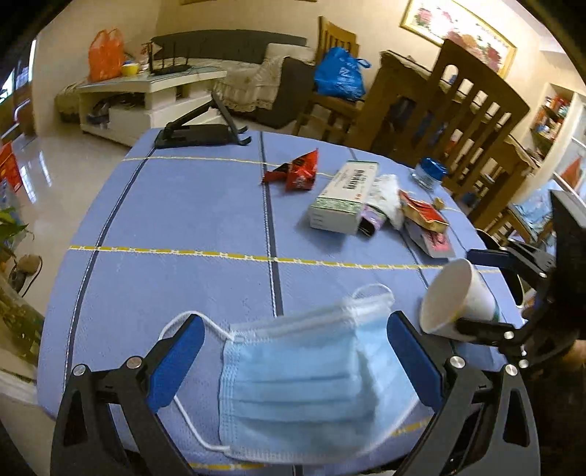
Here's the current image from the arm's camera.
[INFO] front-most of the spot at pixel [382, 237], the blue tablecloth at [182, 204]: the blue tablecloth at [182, 204]
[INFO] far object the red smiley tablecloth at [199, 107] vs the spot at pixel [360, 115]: no red smiley tablecloth in this image
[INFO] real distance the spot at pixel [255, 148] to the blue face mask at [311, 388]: 12.0 in
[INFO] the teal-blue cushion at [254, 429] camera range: teal-blue cushion not visible
